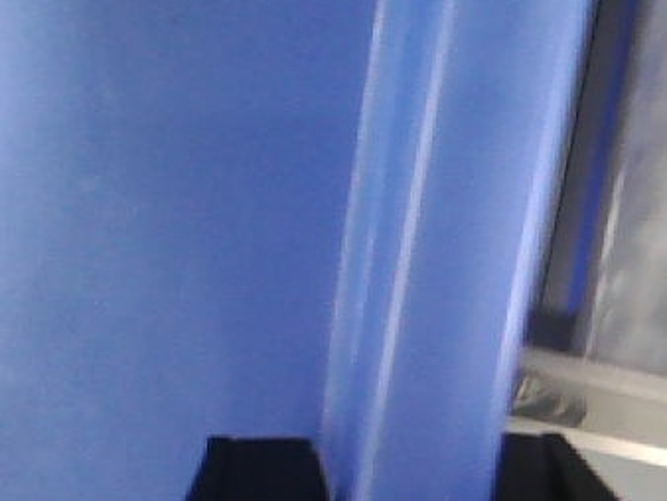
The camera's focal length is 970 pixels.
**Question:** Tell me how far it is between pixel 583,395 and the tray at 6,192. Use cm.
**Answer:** 12.4 cm.

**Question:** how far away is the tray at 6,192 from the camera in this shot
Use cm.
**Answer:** 17.6 cm.

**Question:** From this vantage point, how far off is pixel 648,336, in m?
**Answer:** 0.208 m.

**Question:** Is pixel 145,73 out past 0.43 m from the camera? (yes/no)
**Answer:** No.

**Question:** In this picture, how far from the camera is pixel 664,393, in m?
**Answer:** 0.205 m.

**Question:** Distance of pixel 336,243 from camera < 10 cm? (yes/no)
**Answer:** No.

